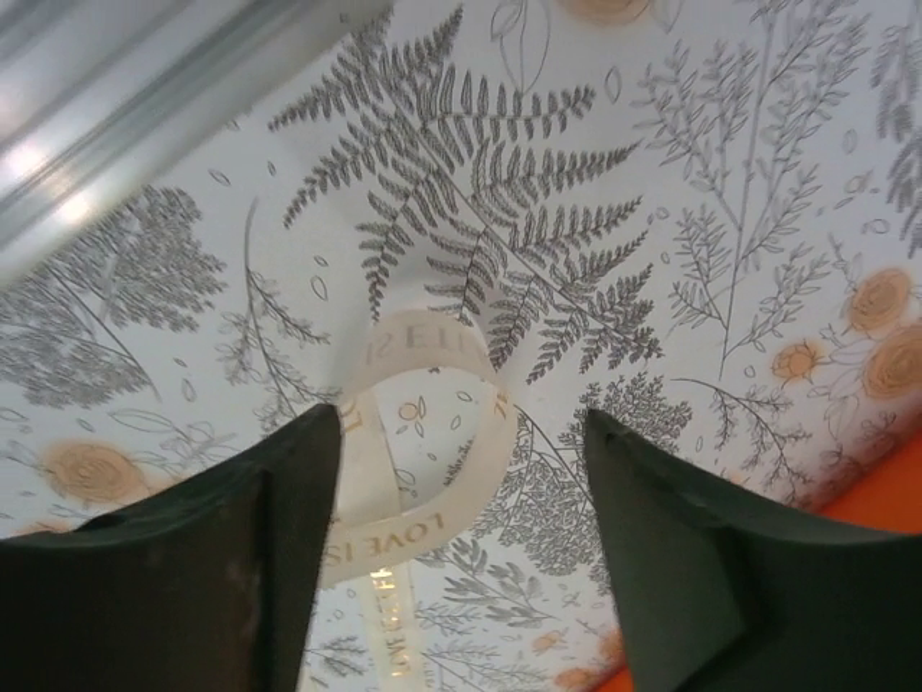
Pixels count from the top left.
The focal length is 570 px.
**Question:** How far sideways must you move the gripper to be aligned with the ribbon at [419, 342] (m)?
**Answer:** Measured left/right from the fingertips, the ribbon at [419, 342] sits 0.013 meters to the left.

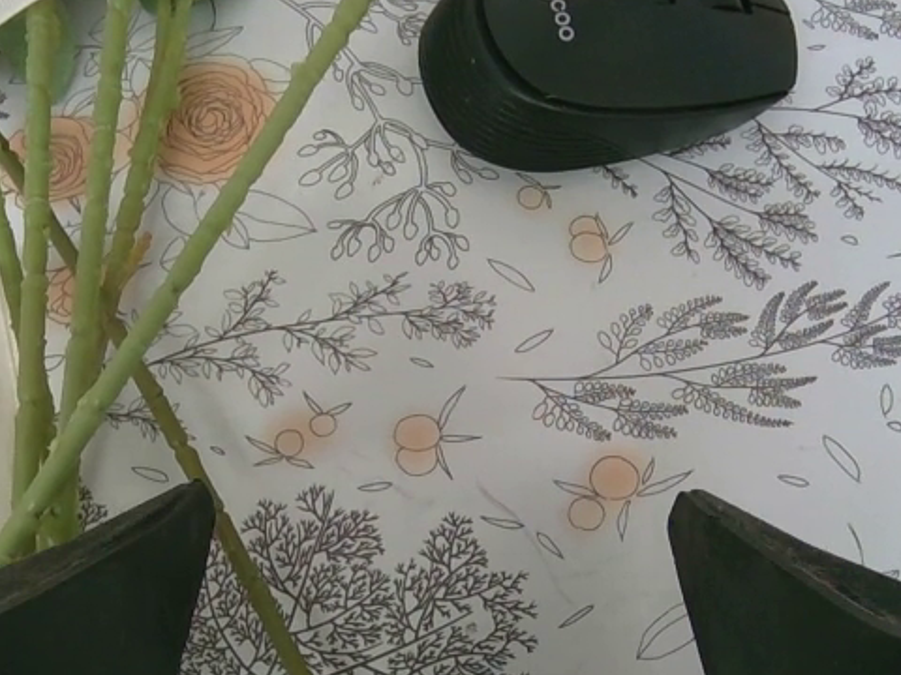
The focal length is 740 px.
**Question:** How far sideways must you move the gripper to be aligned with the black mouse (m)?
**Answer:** Measured left/right from the fingertips, the black mouse sits 0.042 meters to the right.

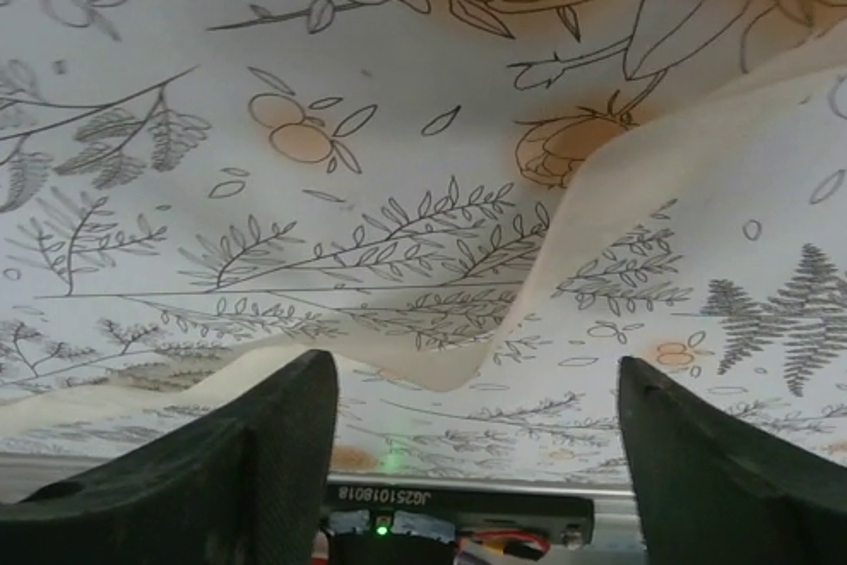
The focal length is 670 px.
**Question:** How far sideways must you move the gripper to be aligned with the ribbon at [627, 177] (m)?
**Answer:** Measured left/right from the fingertips, the ribbon at [627, 177] sits 0.025 meters to the right.

